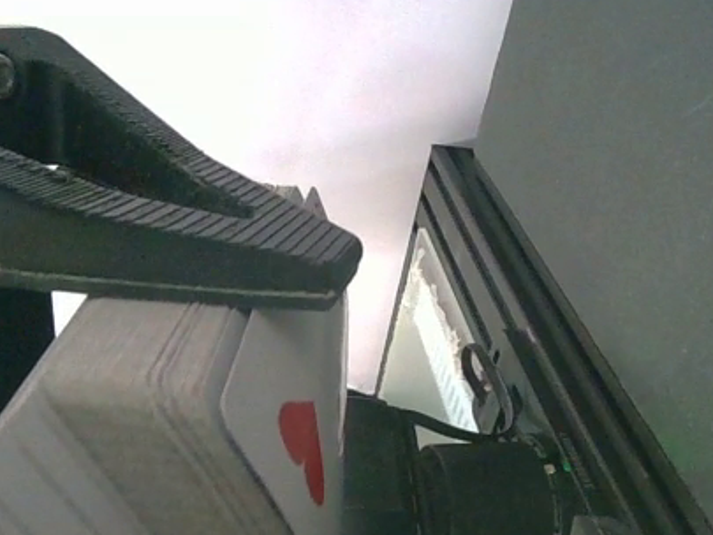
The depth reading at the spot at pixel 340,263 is 3 inches.
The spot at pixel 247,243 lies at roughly 3 inches from the camera.
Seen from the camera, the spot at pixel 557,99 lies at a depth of 14 inches.
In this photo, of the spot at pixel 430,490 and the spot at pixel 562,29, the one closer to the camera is the spot at pixel 430,490.
